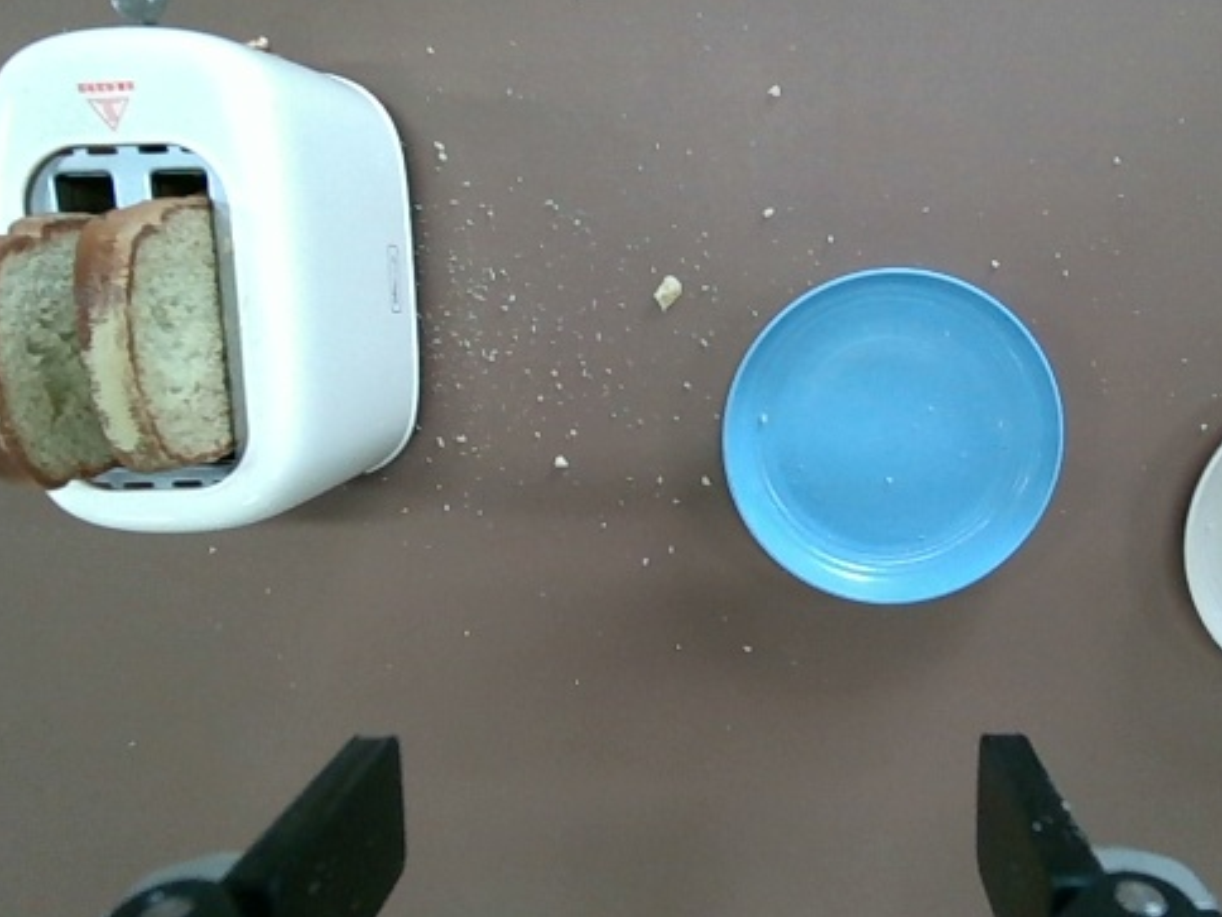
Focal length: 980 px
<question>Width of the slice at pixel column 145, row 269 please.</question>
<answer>about 5.3 cm</answer>
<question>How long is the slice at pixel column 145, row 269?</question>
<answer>about 10.6 cm</answer>
